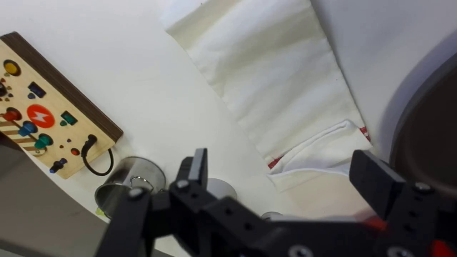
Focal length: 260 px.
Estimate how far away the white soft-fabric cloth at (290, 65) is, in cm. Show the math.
True size ≈ 14.3 cm
Edges: (228, 109), (327, 40)
Apparent size = √((327 - 228)² + (109 - 40)²) = 121 px
Depth = focal length × true size / apparent size = 260 × 14.3 / 121 = 30.7 cm
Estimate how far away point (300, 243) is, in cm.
7.6
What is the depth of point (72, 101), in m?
0.372
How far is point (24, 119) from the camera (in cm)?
40.2
